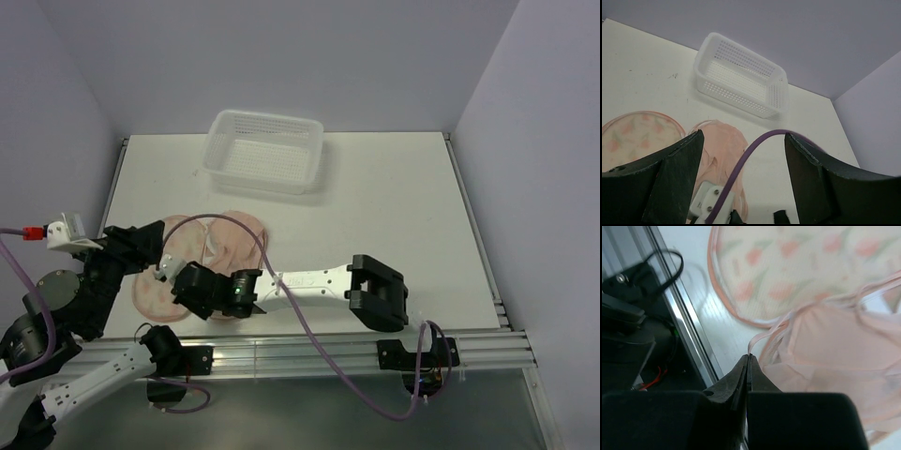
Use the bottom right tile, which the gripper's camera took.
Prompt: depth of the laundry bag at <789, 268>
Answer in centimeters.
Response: about 22.4 centimeters

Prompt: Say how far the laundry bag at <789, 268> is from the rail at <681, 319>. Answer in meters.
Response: about 0.148 meters

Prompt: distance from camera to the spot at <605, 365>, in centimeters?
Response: about 10.9 centimeters

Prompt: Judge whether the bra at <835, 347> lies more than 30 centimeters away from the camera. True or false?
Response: false

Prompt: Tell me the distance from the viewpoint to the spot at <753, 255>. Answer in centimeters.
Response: about 22.6 centimeters

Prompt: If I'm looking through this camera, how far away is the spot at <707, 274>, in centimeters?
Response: about 23.2 centimeters

